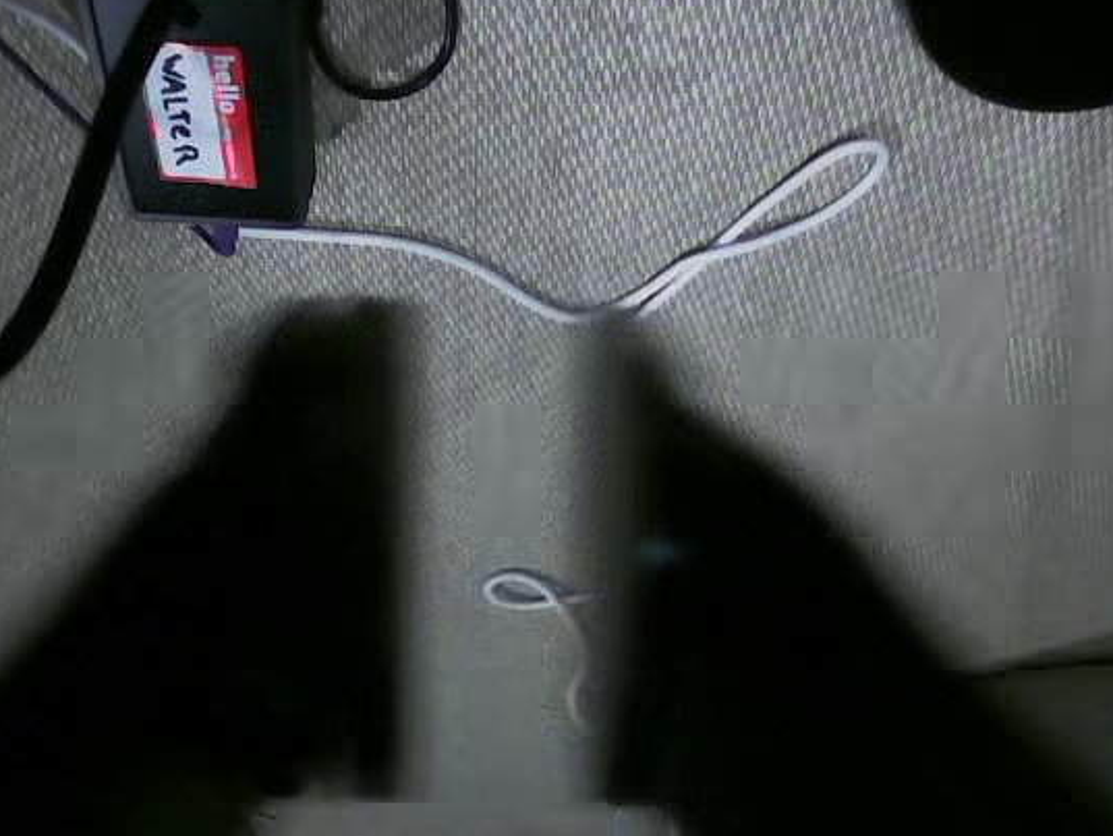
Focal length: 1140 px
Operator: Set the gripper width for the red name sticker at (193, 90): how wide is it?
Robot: 0.051 m
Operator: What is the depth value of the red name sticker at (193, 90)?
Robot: 0.566 m
